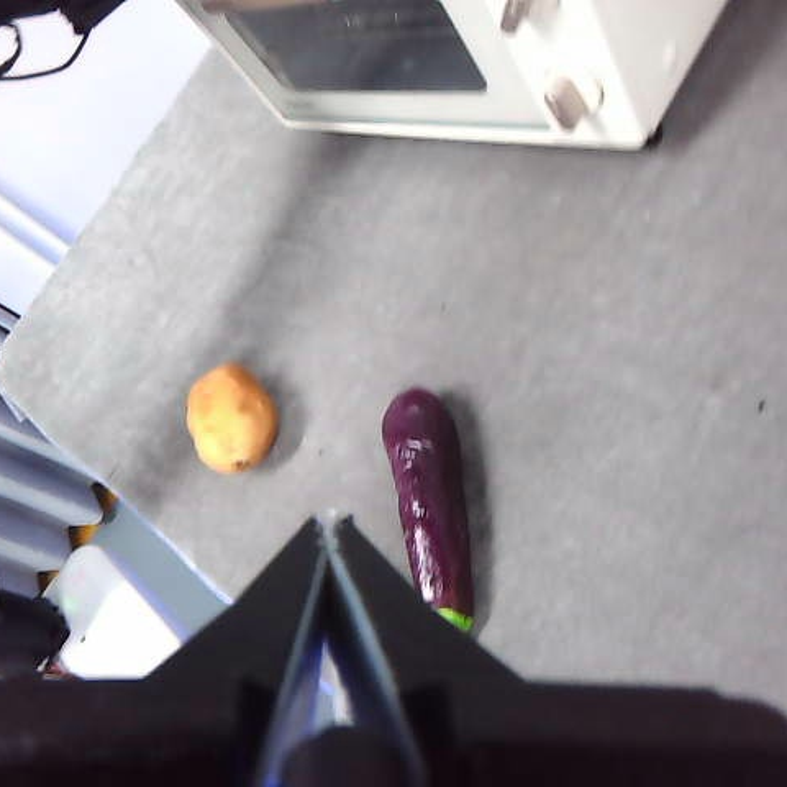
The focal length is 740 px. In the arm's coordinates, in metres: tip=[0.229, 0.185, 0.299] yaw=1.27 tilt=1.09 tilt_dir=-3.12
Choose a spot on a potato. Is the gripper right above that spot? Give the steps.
Potato: at (232, 417)
Going straight down, the gripper lands at: (653, 774)
Offset right in the picture ≈ -0.219 m
Offset up in the picture ≈ 0.234 m
Picture right, in the arm's axes = (cos(yaw), sin(yaw)) = (cos(1.27), sin(1.27)) = (0.296, 0.955)
Picture up, in the arm's axes = (-sin(yaw), cos(yaw)) = (-0.955, 0.296)
Move = offset right * picture right + offset up * picture up = -0.219 * (0.296, 0.955) + 0.234 * (-0.955, 0.296) = (-0.288, -0.140) m
Target = tip + move = (0.229, 0.185) + (-0.288, -0.140) = (-0.059, 0.045) m
Distance to move = sqrt((-0.288)^2 + (-0.140)^2) = 0.320 m
Lined up (within 0.02 m)? 0.320 >= 0.02, so no
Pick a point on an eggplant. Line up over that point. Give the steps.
Eggplant: at (428, 500)
Going straight down, the gripper lands at: (653, 774)
Offset right in the picture ≈ -0.082 m
Offset up in the picture ≈ 0.140 m
Picture right, in the arm's axes = (cos(yaw), sin(yaw)) = (cos(1.27), sin(1.27)) = (0.296, 0.955)
Picture up, in the arm's axes = (-sin(yaw), cos(yaw)) = (-0.955, 0.296)
Move = offset right * picture right + offset up * picture up = -0.082 * (0.296, 0.955) + 0.140 * (-0.955, 0.296) = (-0.158, -0.037) m
Target = tip + move = (0.229, 0.185) + (-0.158, -0.037) = (0.071, 0.148) m
Distance to move = sqrt((-0.158)^2 + (-0.037)^2) = 0.162 m
Lined up already (within 0.02 m)? 0.162 >= 0.02, so no
